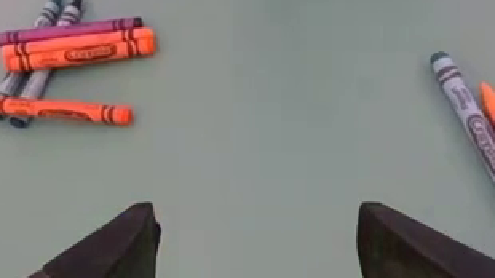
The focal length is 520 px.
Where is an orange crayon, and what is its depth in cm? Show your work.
Pixel: (106, 51)
Edges: (6, 65), (154, 45)
Apparent span = sqrt((154 - 6)**2 + (65 - 45)**2) = 149 px
Actual span ~ 8.5 cm
Depth = focal length * actual span / apparent span = 520 * 8.5 / 149 = 29.7 cm
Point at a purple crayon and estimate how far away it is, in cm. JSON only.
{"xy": [15, 37], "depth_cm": 29.1}
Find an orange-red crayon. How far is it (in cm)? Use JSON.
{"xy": [7, 104], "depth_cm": 27.6}
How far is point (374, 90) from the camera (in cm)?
23.5
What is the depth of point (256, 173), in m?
0.235
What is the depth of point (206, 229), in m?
0.229
